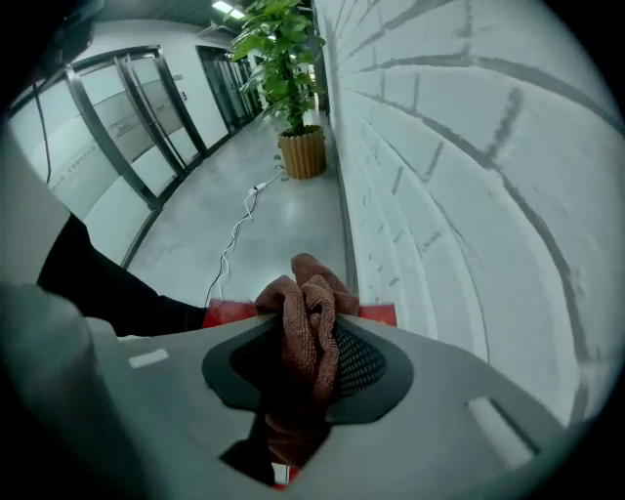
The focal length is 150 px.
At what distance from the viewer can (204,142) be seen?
221.2 cm

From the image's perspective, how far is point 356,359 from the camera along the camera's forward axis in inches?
2.83

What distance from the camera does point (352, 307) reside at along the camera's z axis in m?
0.11

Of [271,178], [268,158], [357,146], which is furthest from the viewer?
[268,158]

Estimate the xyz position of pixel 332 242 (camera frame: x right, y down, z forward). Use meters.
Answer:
(0.112, -0.030, 0.819)

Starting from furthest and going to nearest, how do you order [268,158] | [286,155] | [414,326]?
[268,158]
[286,155]
[414,326]

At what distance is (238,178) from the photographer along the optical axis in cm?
147.4

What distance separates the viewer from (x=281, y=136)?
1.02 meters

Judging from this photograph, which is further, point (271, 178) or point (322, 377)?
point (271, 178)

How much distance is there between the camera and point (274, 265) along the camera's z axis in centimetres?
80.7

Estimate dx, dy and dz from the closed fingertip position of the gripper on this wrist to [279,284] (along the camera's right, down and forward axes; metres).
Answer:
(-0.017, -0.026, 0.000)

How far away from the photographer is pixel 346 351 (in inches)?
3.25

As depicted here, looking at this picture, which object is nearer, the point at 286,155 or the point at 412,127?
the point at 412,127

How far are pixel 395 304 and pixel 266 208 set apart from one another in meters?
1.07

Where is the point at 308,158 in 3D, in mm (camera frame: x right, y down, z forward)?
(-36, -718, 1079)

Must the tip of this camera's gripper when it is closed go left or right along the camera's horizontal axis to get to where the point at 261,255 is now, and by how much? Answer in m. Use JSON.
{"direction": "left", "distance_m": 0.300}

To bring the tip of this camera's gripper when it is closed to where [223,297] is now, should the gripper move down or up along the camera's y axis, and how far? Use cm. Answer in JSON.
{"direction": "down", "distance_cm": 22.9}

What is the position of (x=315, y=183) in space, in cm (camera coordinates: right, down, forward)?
(2.7, -53.3, 115.0)

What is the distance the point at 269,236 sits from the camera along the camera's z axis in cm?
92.6

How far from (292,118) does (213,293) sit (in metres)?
1.28

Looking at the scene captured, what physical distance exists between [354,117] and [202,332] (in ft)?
2.01

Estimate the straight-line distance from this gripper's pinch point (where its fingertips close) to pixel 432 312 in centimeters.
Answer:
13.1

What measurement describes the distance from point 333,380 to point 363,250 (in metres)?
0.41

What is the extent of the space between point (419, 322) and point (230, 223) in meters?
1.24

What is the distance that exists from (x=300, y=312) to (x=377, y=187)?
0.30 meters

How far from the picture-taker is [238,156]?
1886mm

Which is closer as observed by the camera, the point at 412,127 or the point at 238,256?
the point at 412,127
